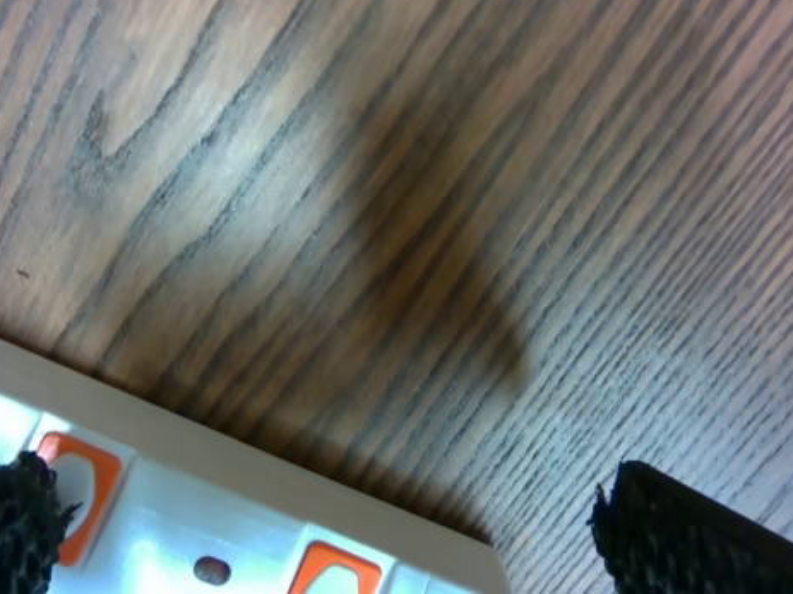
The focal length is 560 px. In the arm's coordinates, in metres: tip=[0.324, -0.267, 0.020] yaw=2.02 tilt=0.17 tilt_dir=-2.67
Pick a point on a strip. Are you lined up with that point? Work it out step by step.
Strip: pixel (211, 483)
Going straight down, the gripper lands at: (343, 409)
Error right in the image ≈ -0.025 m
Error up in the image ≈ -0.007 m
Image right, in the arm's axes = (cos(yaw), sin(yaw)) = (cos(2.02), sin(2.02)) = (-0.434, 0.901)
Image up, in the arm's axes = (-sin(yaw), cos(yaw)) = (-0.901, -0.434)
Move = error right × image right + error up × image up = -0.025 × (-0.434, 0.901) + (-0.007) × (-0.901, -0.434) = (0.017, -0.019) m
Goal = tip + move = (0.324, -0.267) + (0.017, -0.019) = (0.341, -0.286) m
Distance to move = √(0.017² + (-0.019)²) = 0.025 m
Lined up (within 0.02 m)? 0.025 ≥ 0.02, so no
